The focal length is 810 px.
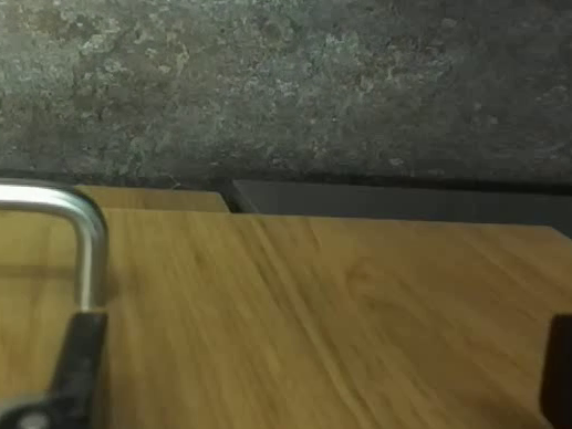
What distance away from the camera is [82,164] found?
95.5 cm

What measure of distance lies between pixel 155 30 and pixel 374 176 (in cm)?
33.1

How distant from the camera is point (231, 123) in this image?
3.228ft

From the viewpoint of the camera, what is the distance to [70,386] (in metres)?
0.124

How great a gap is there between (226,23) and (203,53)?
43mm

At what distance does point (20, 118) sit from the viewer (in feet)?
3.009

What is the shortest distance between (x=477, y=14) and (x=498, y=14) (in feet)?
0.085

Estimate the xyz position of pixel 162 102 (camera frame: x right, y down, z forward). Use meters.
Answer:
(-0.147, -0.133, 0.954)

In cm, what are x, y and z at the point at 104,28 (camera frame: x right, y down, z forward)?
(-20.6, -21.2, 90.9)

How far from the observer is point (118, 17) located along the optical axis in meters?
0.909

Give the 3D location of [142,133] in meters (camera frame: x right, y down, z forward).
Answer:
(-0.173, -0.098, 0.960)

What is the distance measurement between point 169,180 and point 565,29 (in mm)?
510

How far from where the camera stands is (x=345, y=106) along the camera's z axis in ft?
3.317

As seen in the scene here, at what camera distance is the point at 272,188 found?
90.0cm

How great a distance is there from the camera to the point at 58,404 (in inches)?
4.71

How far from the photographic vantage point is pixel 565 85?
1.073 meters

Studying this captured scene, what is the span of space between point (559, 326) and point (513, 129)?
0.951 metres
